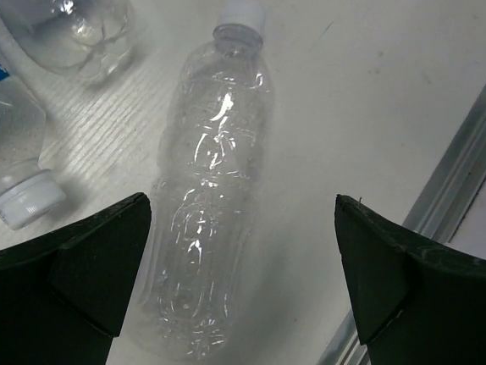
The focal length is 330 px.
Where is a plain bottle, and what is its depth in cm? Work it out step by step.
Position in the image: (222, 102)
Endpoints: (162, 169), (254, 186)
Apparent size = √((254 − 162)² + (186 − 169)²) = 94 px
Physical size ≈ 6.7 cm
Distance from the camera = focal length × physical size / apparent size = 330 × 6.7 / 94 = 23.5 cm
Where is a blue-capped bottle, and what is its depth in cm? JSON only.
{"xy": [68, 13], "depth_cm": 17.0}
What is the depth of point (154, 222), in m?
0.219
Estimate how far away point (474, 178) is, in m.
0.309
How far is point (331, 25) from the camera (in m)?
0.272
